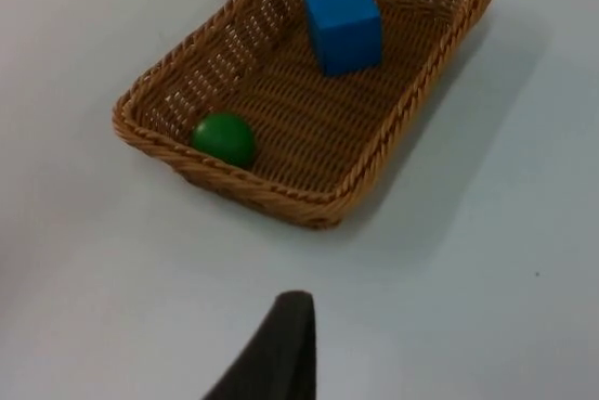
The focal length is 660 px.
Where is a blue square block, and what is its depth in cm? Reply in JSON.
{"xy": [343, 20], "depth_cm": 50.6}
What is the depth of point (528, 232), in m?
0.460
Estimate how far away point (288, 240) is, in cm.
45.8
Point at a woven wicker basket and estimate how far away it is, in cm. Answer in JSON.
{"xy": [327, 133], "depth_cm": 50.3}
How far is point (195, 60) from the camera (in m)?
0.504
